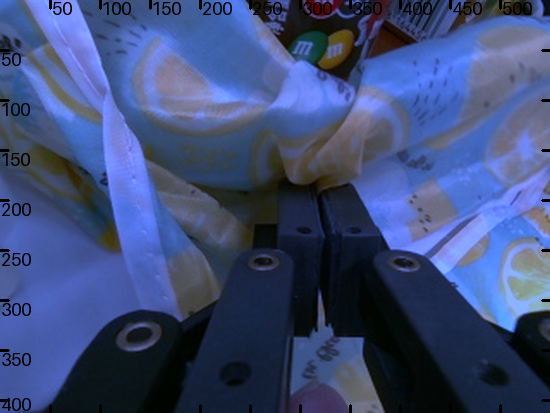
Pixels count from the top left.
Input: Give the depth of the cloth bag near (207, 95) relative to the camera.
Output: The cloth bag near (207, 95) lies at roughly 0.09 meters from the camera.
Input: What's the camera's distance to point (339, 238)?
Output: The depth at point (339, 238) is 0.08 meters.
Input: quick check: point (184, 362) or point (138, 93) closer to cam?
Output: The nearer to the camera, of point (184, 362) and point (138, 93), is point (184, 362).
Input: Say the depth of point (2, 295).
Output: Looking through the camera, point (2, 295) is about 0.11 meters away.
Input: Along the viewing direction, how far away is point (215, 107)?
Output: In this image, the depth of point (215, 107) is roughly 0.09 meters.
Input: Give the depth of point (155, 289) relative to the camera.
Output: Point (155, 289) sits 0.09 meters from the camera.
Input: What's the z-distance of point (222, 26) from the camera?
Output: The depth at point (222, 26) is 0.08 meters.
